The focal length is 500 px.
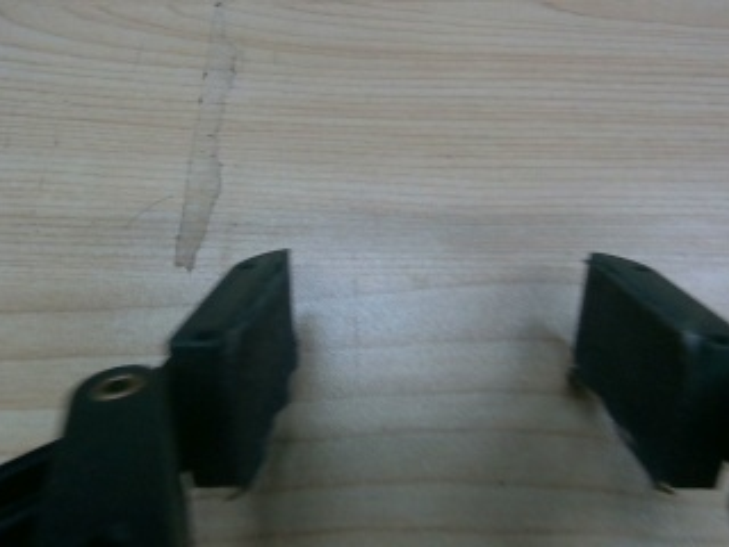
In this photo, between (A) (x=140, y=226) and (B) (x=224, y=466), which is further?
(A) (x=140, y=226)

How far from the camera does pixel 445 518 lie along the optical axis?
0.093 m

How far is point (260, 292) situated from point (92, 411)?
2.8 centimetres

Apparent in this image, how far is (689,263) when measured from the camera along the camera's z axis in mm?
114

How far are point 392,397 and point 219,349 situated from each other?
1.88 inches

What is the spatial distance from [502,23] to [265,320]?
126 millimetres

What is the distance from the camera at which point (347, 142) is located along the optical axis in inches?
5.23

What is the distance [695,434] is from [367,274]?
0.071 meters

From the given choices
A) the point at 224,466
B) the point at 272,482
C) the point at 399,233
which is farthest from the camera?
the point at 399,233

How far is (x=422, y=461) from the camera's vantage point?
9.8 centimetres

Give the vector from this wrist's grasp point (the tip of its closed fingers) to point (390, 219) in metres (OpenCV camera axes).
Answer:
(-0.009, -0.021, 0.009)

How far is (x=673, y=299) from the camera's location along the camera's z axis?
0.073 meters

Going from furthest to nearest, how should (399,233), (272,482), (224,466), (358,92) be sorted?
(358,92)
(399,233)
(272,482)
(224,466)

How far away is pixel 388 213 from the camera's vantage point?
12.3 centimetres

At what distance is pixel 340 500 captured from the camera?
0.096m

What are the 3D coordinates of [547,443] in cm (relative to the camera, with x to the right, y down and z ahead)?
(3.7, 3.4, 9.8)

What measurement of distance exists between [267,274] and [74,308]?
5.8 cm

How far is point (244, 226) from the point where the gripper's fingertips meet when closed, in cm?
5.0

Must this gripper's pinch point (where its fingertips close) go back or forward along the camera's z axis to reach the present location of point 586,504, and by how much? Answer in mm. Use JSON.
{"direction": "back", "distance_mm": 20}

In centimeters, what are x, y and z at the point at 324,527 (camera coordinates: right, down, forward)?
(-0.7, 4.8, 9.4)

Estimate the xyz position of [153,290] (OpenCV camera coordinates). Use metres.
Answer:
(-0.048, 0.004, 0.116)

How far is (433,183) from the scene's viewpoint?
0.126 metres

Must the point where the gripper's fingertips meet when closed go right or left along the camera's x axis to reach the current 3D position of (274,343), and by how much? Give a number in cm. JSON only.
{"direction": "left", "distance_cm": 3.1}

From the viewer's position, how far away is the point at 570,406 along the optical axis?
3.97 inches

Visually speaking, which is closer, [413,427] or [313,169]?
[413,427]

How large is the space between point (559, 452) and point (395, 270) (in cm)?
5.2
